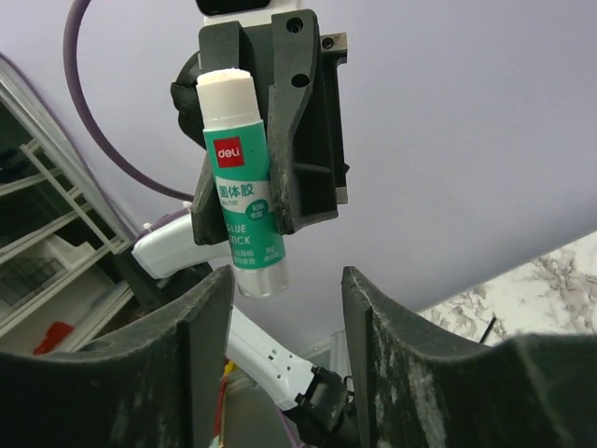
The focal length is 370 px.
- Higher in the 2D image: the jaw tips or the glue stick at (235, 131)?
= the glue stick at (235, 131)
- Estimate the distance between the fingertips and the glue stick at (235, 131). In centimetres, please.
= 6.4
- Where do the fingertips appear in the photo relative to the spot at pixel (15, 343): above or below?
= above
